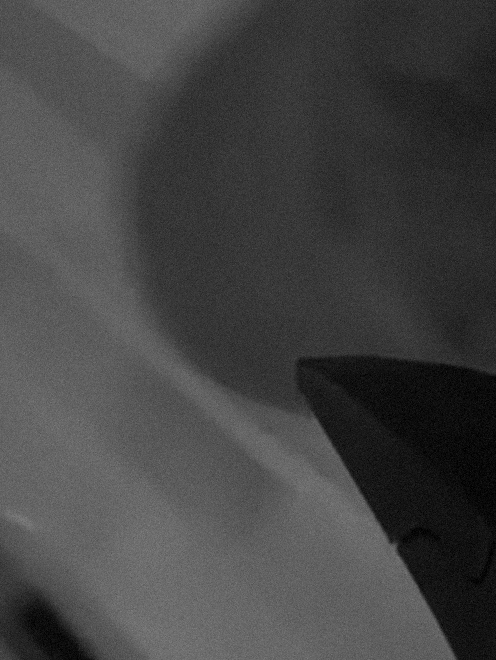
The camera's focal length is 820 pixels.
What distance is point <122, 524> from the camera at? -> 33.3 centimetres
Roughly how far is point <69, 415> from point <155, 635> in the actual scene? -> 9.4 centimetres
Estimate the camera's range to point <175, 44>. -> 26.9 centimetres
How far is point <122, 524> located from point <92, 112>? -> 16.3 centimetres
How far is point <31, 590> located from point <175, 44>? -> 25.4 centimetres
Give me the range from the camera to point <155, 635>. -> 33.4 centimetres
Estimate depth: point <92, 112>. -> 29.9 centimetres
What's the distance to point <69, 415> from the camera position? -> 34.0 centimetres
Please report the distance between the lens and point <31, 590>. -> 38.0 centimetres
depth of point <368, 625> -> 27.2 centimetres
